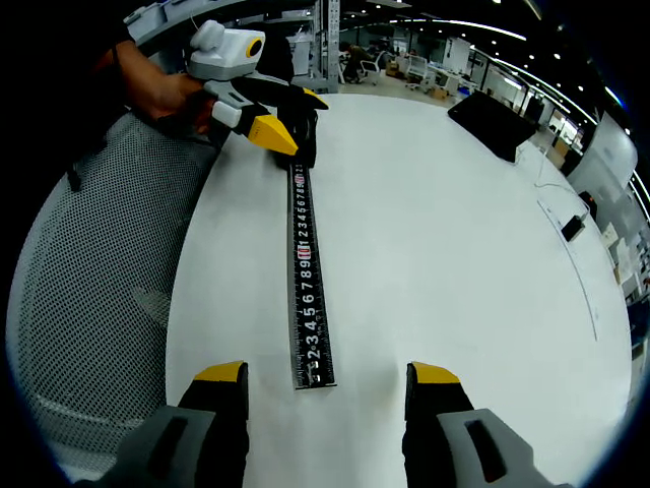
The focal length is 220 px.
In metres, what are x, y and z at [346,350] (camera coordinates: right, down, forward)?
(0.014, 0.067, 0.145)

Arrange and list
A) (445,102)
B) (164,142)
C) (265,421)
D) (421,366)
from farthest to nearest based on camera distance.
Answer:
(445,102) → (164,142) → (265,421) → (421,366)

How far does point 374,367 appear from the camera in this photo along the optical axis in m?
0.138

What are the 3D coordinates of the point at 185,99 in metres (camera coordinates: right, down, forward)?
(-0.154, -0.172, 0.146)

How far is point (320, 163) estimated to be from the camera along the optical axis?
0.258m

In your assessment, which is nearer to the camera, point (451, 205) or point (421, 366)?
point (421, 366)

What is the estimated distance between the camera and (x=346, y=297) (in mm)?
166

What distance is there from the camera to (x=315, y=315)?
14.8 cm

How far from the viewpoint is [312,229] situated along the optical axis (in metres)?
0.194

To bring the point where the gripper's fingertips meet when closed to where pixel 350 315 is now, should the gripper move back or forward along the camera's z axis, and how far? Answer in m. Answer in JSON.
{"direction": "forward", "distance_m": 0.033}

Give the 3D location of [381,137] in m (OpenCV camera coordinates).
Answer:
(0.087, -0.194, 0.303)

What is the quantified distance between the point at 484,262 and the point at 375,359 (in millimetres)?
156

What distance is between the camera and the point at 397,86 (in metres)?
2.651

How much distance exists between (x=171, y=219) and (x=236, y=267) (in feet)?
0.417

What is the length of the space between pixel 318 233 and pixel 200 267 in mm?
117

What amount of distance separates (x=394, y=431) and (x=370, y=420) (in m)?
0.022

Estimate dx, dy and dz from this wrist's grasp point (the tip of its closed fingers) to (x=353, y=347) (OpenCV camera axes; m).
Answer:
(0.015, 0.003, 0.021)

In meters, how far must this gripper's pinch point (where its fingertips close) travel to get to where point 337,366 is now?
0.021

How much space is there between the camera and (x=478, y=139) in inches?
13.97

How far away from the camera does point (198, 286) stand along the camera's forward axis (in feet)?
0.548

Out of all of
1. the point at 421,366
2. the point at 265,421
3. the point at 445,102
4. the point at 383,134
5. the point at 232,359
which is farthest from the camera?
the point at 445,102

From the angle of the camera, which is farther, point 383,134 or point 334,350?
point 383,134

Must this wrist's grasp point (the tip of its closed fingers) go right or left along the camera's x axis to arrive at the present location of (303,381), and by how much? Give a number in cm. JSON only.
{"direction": "left", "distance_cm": 2.0}

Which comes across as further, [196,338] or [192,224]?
[192,224]

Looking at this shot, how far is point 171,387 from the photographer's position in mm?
117

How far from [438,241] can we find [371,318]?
10.8 centimetres

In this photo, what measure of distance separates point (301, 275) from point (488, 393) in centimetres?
19.6
